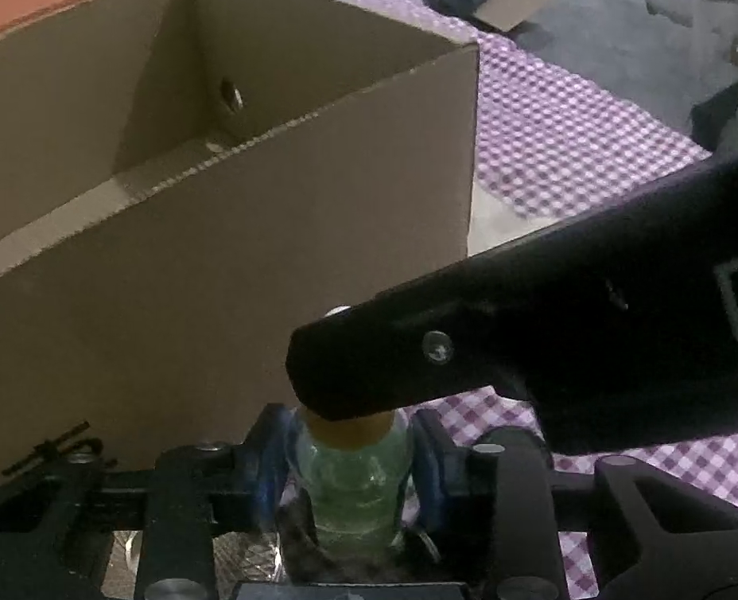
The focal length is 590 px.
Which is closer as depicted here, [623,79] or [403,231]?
[403,231]

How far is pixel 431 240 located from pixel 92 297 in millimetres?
124

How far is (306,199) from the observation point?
163 mm

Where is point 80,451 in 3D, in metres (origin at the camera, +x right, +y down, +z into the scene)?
(-0.085, 0.045, 0.158)

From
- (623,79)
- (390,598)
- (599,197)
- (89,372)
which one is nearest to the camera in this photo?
(390,598)

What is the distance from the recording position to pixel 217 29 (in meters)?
0.303

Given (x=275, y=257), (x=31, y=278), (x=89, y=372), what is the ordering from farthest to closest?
(x=275, y=257), (x=89, y=372), (x=31, y=278)

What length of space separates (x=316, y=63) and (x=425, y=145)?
3.65 inches

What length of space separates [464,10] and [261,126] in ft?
5.277

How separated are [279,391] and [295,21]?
159mm

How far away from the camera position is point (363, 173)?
6.80 inches

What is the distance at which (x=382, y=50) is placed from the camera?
0.209 meters

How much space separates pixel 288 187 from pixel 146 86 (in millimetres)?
218

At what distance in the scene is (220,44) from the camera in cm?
30.8

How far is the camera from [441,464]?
0.358ft

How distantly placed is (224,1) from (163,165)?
0.357ft

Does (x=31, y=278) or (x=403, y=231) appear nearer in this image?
(x=31, y=278)

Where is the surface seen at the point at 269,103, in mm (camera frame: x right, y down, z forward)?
(-52, -103, 298)

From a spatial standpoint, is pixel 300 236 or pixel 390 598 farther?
pixel 300 236

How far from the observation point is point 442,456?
0.363 ft

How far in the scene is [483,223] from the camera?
0.288 m

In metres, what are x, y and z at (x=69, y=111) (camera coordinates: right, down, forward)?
(-0.169, -0.106, 0.295)

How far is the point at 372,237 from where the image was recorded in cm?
19.2
